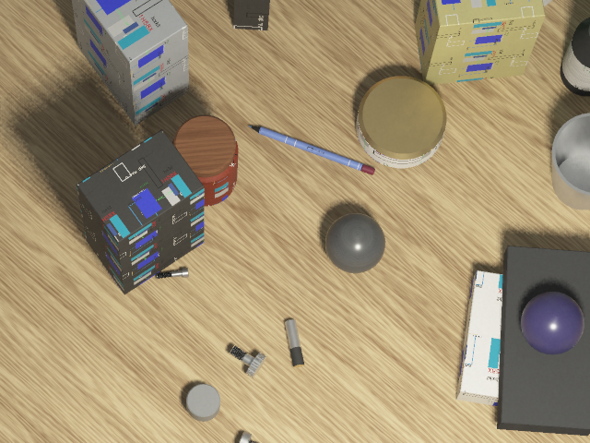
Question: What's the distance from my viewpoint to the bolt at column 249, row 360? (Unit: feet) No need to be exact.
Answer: roughly 7 ft

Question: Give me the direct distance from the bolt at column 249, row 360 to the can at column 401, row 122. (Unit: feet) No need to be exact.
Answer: roughly 1 ft

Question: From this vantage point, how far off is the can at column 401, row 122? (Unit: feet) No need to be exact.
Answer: roughly 7 ft

